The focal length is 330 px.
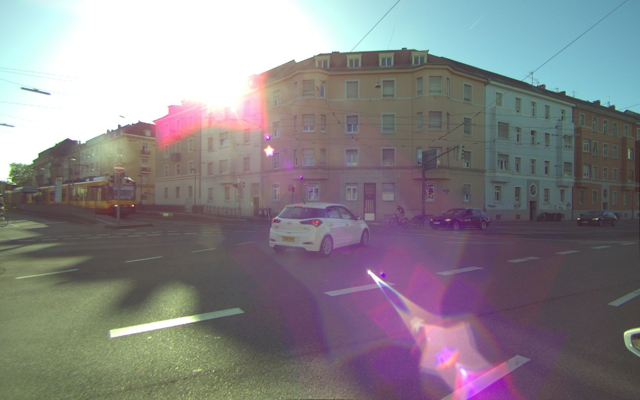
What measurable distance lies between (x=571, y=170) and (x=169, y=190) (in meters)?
59.0

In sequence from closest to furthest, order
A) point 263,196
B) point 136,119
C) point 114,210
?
point 114,210, point 263,196, point 136,119

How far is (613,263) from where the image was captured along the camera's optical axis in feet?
27.0

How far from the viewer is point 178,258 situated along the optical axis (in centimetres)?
777

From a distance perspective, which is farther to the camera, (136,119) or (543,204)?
(136,119)

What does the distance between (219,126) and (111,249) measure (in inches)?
1410

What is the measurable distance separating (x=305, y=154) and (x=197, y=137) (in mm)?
21758

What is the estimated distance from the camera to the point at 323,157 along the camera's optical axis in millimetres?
33873

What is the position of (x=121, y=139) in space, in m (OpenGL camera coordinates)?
(-40.59, 12.20, -66.34)

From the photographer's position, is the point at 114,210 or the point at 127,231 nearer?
the point at 127,231

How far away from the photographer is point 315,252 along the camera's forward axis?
29.2 ft

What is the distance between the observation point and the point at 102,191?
28754 mm

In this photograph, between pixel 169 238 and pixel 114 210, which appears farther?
pixel 114 210

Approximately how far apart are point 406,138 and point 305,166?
10552 mm

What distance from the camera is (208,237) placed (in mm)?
12065

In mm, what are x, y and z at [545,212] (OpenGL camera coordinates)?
(27529, -1169, -40551)

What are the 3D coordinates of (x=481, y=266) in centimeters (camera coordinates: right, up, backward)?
(363, -141, -749)

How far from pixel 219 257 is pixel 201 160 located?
41751mm

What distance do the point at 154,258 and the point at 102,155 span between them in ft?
268

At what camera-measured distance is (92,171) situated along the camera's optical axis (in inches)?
3078

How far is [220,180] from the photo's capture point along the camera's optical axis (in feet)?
142

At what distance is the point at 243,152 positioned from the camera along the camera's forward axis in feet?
132

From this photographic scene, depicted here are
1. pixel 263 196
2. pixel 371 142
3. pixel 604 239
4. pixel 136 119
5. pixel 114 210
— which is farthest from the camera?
pixel 136 119
